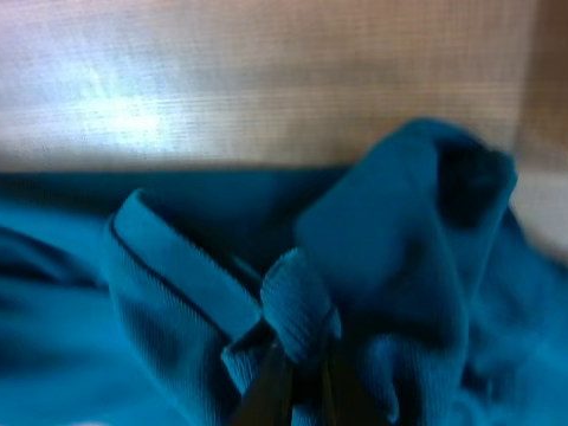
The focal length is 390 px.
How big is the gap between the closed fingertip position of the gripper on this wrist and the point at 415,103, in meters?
0.170

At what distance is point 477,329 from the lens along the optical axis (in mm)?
216

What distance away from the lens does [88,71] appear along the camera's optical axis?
26.3 cm

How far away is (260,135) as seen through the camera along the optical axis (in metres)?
0.244

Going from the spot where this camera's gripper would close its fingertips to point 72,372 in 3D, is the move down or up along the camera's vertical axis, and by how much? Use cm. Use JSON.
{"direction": "down", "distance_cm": 8.7}

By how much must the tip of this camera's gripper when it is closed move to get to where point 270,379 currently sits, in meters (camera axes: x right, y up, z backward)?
(-0.010, 0.004, 0.025)

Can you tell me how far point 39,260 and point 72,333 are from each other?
2.33 inches

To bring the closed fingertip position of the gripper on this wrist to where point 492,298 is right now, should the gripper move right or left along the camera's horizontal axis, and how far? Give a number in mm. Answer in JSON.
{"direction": "right", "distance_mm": 113}

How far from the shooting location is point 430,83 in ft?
0.692

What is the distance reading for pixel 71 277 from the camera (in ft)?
0.967

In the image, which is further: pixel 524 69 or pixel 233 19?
pixel 233 19

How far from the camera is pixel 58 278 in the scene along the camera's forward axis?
296 millimetres

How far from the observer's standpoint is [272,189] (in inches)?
9.77

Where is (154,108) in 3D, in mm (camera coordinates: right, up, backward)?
(-84, 69, -258)

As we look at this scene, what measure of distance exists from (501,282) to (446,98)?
109 mm

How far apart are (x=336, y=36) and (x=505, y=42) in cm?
9.2

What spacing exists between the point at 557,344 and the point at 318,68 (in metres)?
0.213

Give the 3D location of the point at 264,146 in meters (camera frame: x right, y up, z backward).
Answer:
(-0.012, 0.042, -0.245)

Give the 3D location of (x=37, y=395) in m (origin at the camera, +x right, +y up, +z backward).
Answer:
(-0.190, -0.141, -0.310)

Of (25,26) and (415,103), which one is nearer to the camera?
(415,103)

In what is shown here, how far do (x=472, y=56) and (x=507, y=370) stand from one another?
0.190 m

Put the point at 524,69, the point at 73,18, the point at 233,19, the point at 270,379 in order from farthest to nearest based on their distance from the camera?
1. the point at 73,18
2. the point at 233,19
3. the point at 524,69
4. the point at 270,379

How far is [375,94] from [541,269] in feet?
0.458

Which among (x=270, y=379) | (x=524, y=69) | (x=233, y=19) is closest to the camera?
(x=270, y=379)

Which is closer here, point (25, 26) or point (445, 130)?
point (445, 130)

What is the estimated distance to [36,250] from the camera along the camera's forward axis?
0.294 m

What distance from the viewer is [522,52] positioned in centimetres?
19.5
